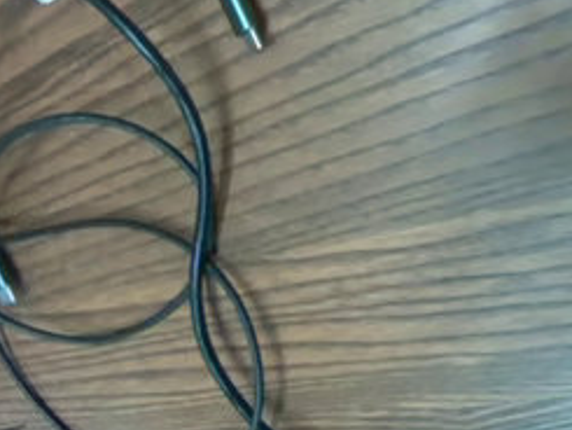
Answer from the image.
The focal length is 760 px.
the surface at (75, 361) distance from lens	36.2 centimetres
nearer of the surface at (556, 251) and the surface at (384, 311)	the surface at (556, 251)
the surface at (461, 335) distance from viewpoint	26.7 centimetres
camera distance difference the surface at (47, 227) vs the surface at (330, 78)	8.1 centimetres
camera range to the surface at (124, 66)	29.4 centimetres
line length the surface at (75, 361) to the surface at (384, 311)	15.5 centimetres
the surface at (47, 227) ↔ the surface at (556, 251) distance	21.0 centimetres
